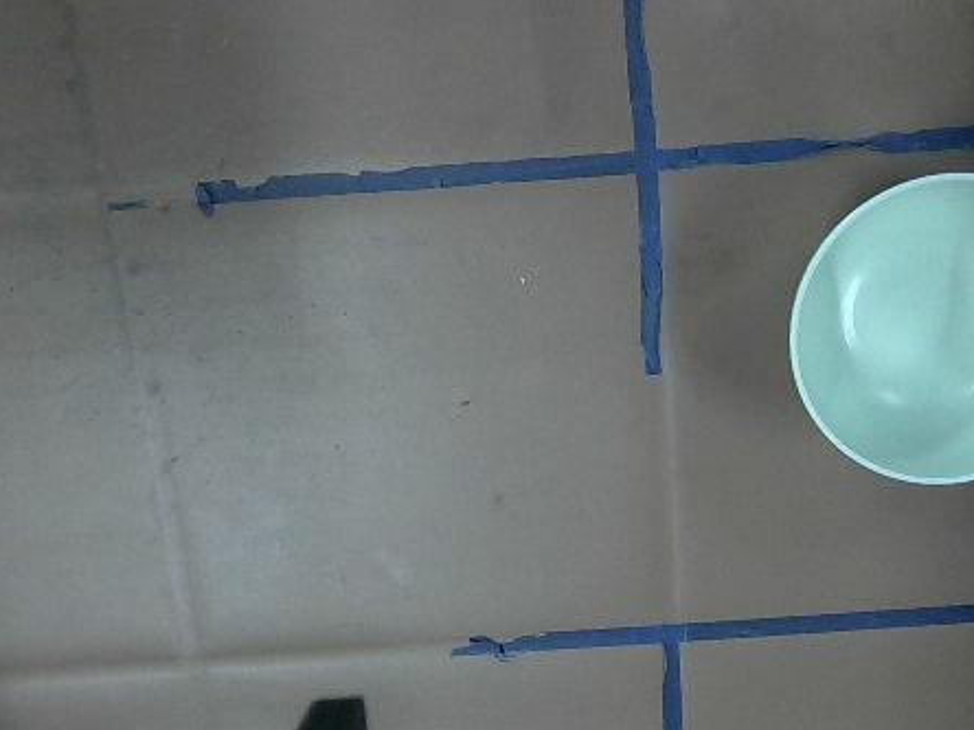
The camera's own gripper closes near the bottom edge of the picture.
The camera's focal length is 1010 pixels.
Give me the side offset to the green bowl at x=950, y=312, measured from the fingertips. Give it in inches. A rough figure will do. Just about 6 in right.
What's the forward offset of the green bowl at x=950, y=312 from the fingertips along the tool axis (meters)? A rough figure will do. It's 0.33 m.
